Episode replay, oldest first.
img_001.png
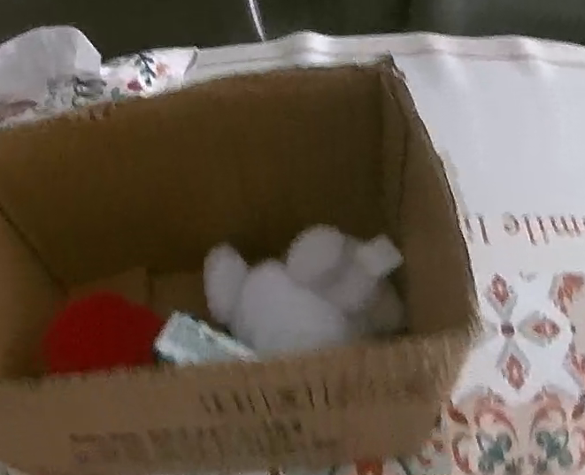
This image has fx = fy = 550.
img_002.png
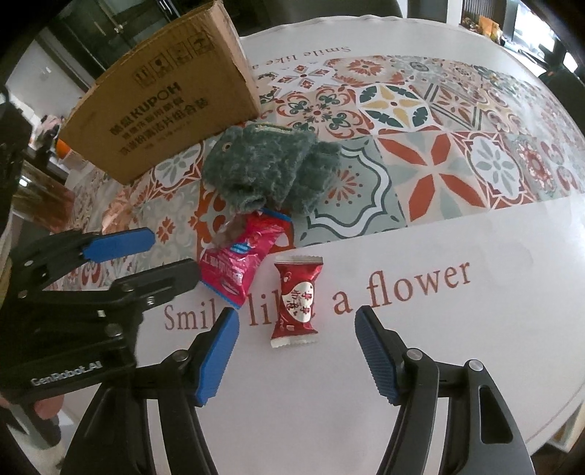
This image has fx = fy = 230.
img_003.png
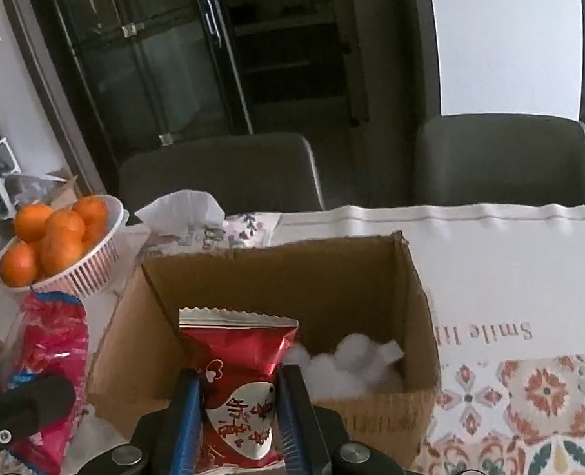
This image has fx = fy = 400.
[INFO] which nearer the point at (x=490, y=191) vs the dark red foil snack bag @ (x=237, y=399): The dark red foil snack bag @ (x=237, y=399)
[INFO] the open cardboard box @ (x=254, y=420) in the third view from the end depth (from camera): 19.9 cm
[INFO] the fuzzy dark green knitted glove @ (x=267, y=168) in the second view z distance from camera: 16.0 cm
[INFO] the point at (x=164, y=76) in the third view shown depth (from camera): 144.4 cm
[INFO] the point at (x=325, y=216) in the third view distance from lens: 62.1 cm
